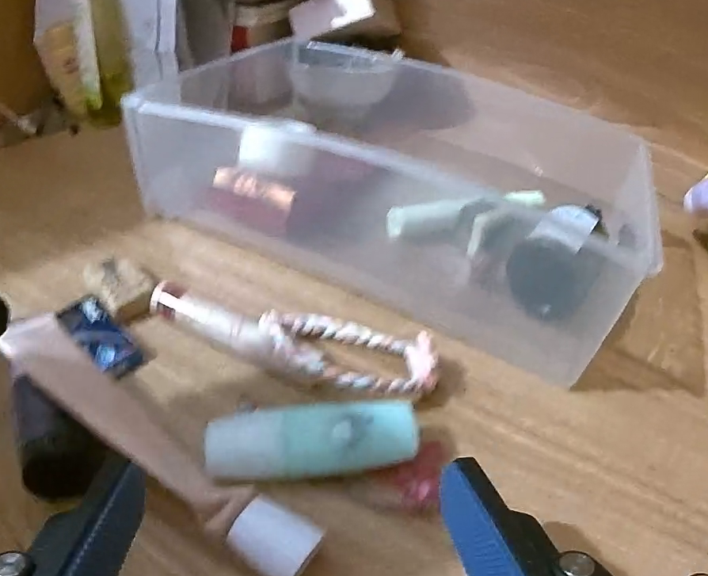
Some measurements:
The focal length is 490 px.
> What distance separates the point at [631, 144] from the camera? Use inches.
Around 10.3 inches.
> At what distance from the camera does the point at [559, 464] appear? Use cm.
17.1 centimetres.
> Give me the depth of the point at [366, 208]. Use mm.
Depth: 202 millimetres.
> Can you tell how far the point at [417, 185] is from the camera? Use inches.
Depth: 7.1 inches.
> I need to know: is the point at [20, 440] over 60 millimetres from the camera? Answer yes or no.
Yes.
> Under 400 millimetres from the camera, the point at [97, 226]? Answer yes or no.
Yes.
